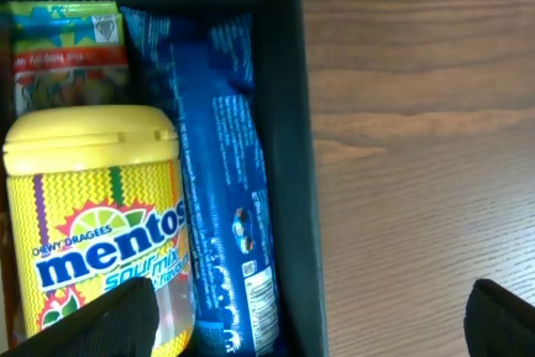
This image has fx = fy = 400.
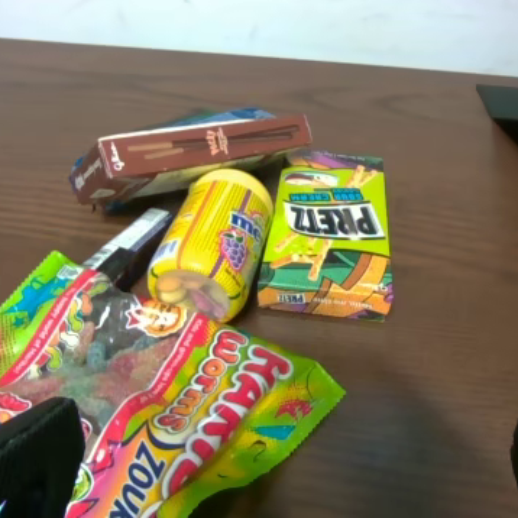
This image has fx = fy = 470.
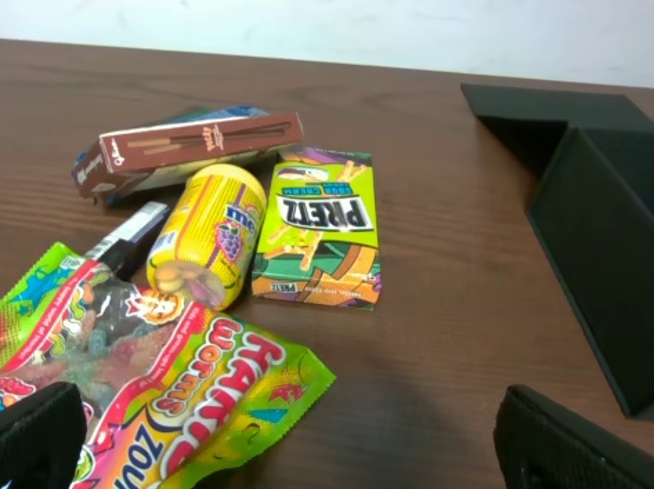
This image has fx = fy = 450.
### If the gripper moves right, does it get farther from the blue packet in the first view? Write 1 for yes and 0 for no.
1

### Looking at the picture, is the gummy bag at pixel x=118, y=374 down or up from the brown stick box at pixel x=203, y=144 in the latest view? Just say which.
down

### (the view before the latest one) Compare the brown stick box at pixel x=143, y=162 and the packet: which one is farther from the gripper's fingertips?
brown stick box

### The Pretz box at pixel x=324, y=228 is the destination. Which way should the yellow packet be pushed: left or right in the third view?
right

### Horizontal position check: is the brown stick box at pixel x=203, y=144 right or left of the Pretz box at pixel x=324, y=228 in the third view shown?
left

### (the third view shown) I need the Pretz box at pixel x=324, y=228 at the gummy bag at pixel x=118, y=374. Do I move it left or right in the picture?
left

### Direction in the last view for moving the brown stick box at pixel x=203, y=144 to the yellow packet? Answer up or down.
down

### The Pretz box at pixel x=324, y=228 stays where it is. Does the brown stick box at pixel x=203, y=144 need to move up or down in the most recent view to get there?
down

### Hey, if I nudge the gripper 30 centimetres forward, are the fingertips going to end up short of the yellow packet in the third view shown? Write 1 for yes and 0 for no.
0

